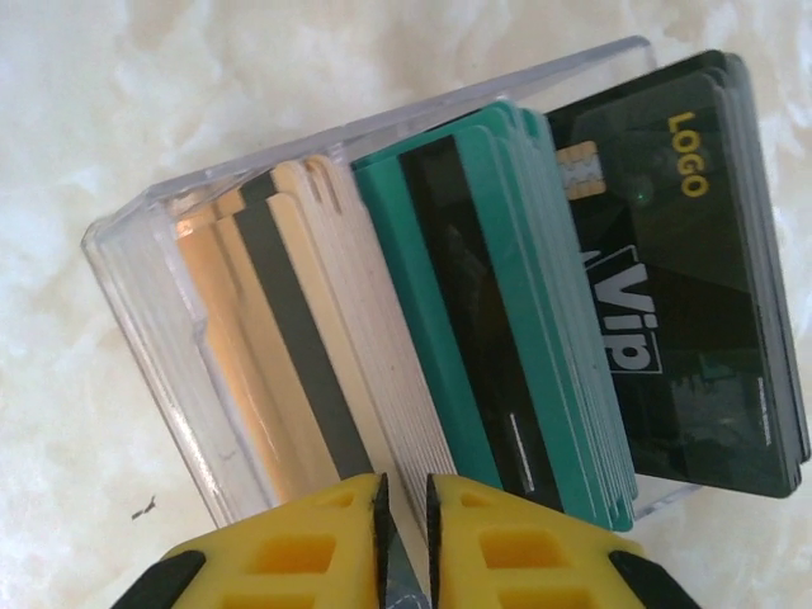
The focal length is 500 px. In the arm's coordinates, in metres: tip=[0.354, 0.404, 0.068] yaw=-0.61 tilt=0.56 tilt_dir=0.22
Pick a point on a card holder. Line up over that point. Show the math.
Card holder: pixel (141, 272)
Going straight down, the gripper lands at: (403, 492)
Offset right in the picture ≈ -0.048 m
Offset up in the picture ≈ 0.043 m
Picture right, in the arm's axes = (cos(yaw), sin(yaw)) = (cos(-0.61), sin(-0.61)) = (0.820, -0.573)
Picture up, in the arm's axes = (-sin(yaw), cos(yaw)) = (0.573, 0.820)
Move = offset right × picture right + offset up × picture up = -0.048 × (0.820, -0.573) + 0.043 × (0.573, 0.820) = (-0.015, 0.063) m
Goal = tip + move = (0.354, 0.404) + (-0.015, 0.063) = (0.339, 0.467) m
Length of the move = √((-0.015)² + 0.063²) = 0.065 m
Lined up before moving (within 0.02 m)? 0.065 ≥ 0.02, so no
